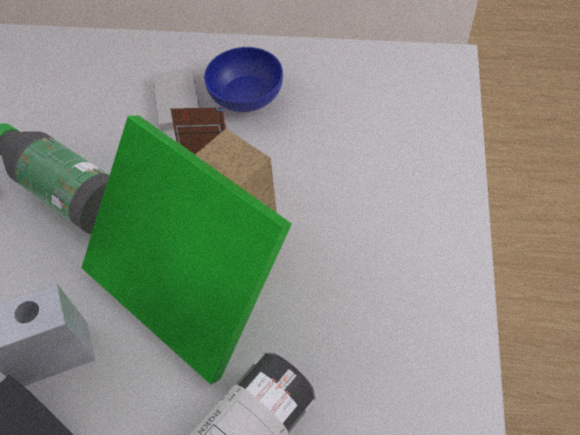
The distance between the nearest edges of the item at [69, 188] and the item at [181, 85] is 8 centimetres.
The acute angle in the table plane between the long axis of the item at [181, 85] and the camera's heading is 8 degrees.
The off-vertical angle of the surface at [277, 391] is 74 degrees.
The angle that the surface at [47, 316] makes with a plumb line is 90 degrees.
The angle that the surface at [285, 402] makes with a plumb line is 53 degrees.
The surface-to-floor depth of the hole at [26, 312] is 2 centimetres.
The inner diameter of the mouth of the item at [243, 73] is 8 centimetres.
